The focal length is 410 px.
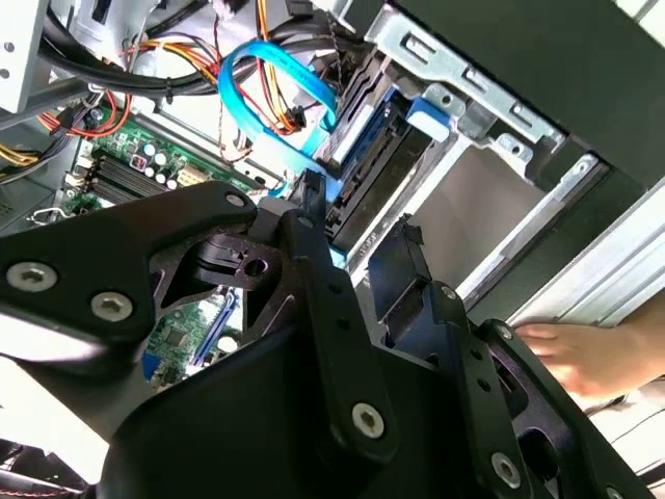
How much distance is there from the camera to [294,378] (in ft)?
0.243

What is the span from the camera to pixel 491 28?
0.424ft

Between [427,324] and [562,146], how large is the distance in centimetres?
9.5

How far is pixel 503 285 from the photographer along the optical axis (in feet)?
0.589

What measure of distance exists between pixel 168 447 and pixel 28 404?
0.084ft

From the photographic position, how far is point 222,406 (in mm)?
63

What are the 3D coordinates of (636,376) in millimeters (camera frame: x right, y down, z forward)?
(297, 126, 395)

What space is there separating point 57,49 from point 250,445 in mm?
218

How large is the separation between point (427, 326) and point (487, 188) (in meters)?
0.158

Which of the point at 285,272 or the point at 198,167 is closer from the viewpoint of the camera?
the point at 285,272

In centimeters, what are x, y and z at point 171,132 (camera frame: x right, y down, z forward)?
(-12.2, -8.8, 31.3)

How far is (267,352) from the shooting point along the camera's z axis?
0.077m

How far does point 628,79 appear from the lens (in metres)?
0.136

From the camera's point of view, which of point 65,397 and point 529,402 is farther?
point 529,402

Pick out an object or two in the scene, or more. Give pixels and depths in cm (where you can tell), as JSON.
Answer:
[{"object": "flat blue cable", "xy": [231, 92]}, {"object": "disk", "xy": [376, 157], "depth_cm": 17.2}]

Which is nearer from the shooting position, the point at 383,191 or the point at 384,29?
the point at 384,29

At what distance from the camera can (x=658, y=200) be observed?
1.137 ft

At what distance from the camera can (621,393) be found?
397 millimetres
